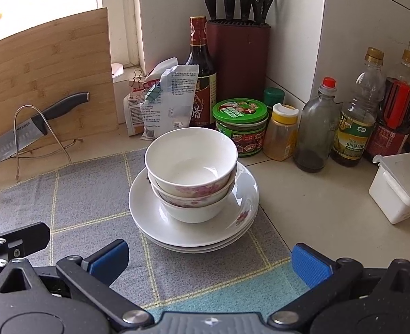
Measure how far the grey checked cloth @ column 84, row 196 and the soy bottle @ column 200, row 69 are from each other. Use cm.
31.5 cm
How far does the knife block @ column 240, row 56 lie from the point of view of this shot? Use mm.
473 mm
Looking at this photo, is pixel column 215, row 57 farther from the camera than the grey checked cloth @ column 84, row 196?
yes
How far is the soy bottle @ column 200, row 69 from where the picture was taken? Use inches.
18.2 in
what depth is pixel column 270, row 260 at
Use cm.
30.9 cm
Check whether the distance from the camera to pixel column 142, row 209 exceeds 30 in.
no
